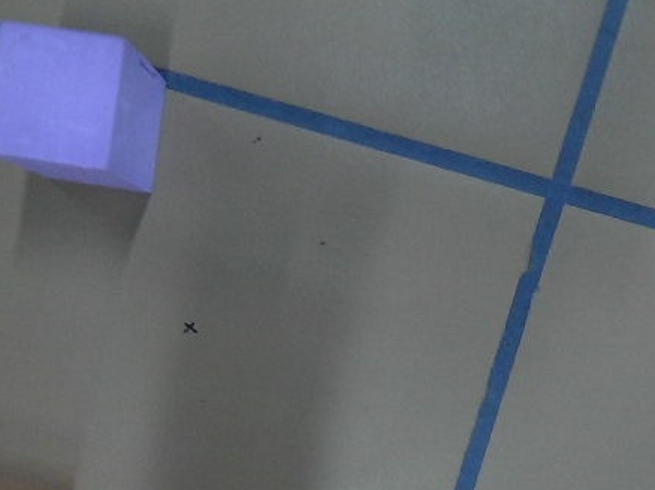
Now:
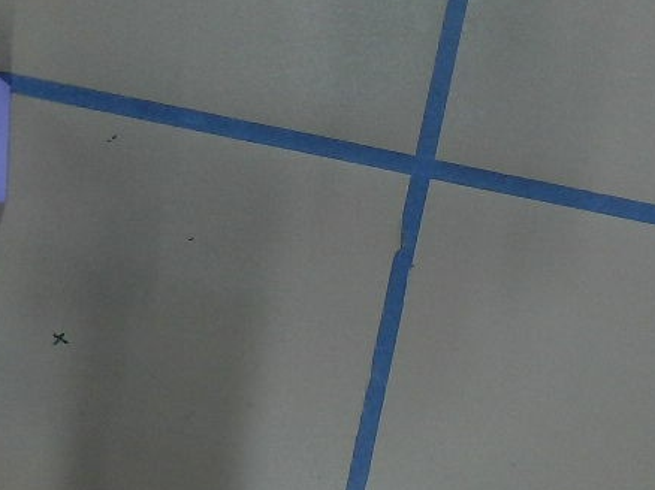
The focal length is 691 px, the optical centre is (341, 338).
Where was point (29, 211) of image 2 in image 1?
[172, 203]
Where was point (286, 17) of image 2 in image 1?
[436, 33]
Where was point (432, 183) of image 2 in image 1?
[566, 207]
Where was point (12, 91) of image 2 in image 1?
[168, 87]
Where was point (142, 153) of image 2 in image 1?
[284, 156]
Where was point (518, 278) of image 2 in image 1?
[644, 310]
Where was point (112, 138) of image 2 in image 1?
[257, 139]
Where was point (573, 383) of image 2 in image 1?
out of view
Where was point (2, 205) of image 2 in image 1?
[148, 196]
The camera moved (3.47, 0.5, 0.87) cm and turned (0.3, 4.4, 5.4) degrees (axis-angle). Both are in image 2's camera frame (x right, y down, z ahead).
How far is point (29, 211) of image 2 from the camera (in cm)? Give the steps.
Same point in image 1: (172, 203)
Lens distortion: small
With the camera's turn undone = (172, 203) rotated by (-0.3, -4.4, -5.4) degrees = (103, 223)
Disparity in x = 103 − 29 = 74 px
Pixels from centre = 103 − 341 = -238 px
Depth = (focal length × move right − pixels from centre × move ahead) ÷ disparity = (691 × 3.47 − (-238) × 0.87) ÷ 74 = (2397.77 − (-207.06)) ÷ 74 = 2604.83 ÷ 74 = 35.2 cm
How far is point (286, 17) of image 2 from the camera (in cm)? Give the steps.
Same point in image 1: (436, 33)
Lens distortion: small
With the camera's turn undone = (436, 33) rotated by (-0.3, -4.4, -5.4) degrees = (354, 34)
Disparity in x = 354 − 286 = 68 px
Pixels from centre = 354 − 341 = 13 px
Depth = (focal length × move right − pixels from centre × move ahead) ÷ disparity = (691 × 3.47 − 13 × 0.87) ÷ 68 = (2397.77 − 11.31) ÷ 68 = 2386.46 ÷ 68 = 35.1 cm
